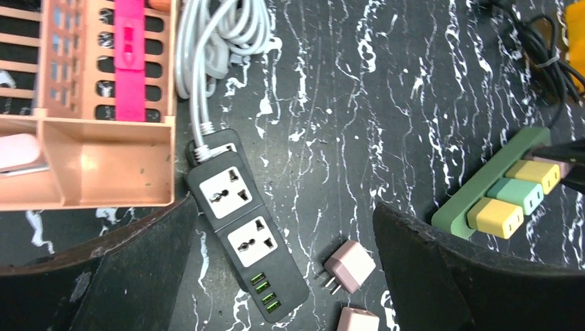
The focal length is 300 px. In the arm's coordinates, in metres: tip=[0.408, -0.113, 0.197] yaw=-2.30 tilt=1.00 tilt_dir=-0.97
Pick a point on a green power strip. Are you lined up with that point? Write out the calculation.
Green power strip: pixel (450, 217)
Where the gripper would land if it went straight down: (237, 198)
Error right in the picture ≈ 0.278 m
Error up in the picture ≈ -0.026 m
Picture right, in the arm's axes = (cos(yaw), sin(yaw)) = (cos(-2.30), sin(-2.30)) = (-0.666, -0.746)
Picture up, in the arm's axes = (-sin(yaw), cos(yaw)) = (0.746, -0.666)
Move = error right * picture right + error up * picture up = 0.278 * (-0.666, -0.746) + (-0.026) * (0.746, -0.666) = (-0.205, -0.190) m
Goal = tip + move = (0.408, -0.113) + (-0.205, -0.190) = (0.203, -0.303) m
Length of the move = sqrt((-0.205)^2 + (-0.190)^2) = 0.280 m
Lined up (within 0.02 m)? 0.280 >= 0.02, so no
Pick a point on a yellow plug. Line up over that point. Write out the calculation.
Yellow plug: pixel (494, 216)
Where the gripper would land if it went straight down: (237, 198)
Error right in the picture ≈ 0.306 m
Error up in the picture ≈ -0.023 m
Picture right, in the arm's axes = (cos(yaw), sin(yaw)) = (cos(-2.30), sin(-2.30)) = (-0.666, -0.746)
Picture up, in the arm's axes = (-sin(yaw), cos(yaw)) = (0.746, -0.666)
Move = error right * picture right + error up * picture up = 0.306 * (-0.666, -0.746) + (-0.023) * (0.746, -0.666) = (-0.221, -0.213) m
Goal = tip + move = (0.408, -0.113) + (-0.221, -0.213) = (0.187, -0.326) m
Length of the move = sqrt((-0.221)^2 + (-0.213)^2) = 0.307 m
Lined up before the move (within 0.02 m)? 0.307 >= 0.02, so no
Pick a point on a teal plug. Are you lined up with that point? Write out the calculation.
Teal plug: pixel (519, 192)
Where the gripper would land if it went straight down: (237, 198)
Error right in the picture ≈ 0.345 m
Error up in the picture ≈ 0.006 m
Picture right, in the arm's axes = (cos(yaw), sin(yaw)) = (cos(-2.30), sin(-2.30)) = (-0.666, -0.746)
Picture up, in the arm's axes = (-sin(yaw), cos(yaw)) = (0.746, -0.666)
Move = error right * picture right + error up * picture up = 0.345 * (-0.666, -0.746) + 0.006 * (0.746, -0.666) = (-0.225, -0.261) m
Goal = tip + move = (0.408, -0.113) + (-0.225, -0.261) = (0.183, -0.374) m
Length of the move = sqrt((-0.225)^2 + (-0.261)^2) = 0.345 m
Lined up (within 0.02 m)? 0.345 >= 0.02, so no
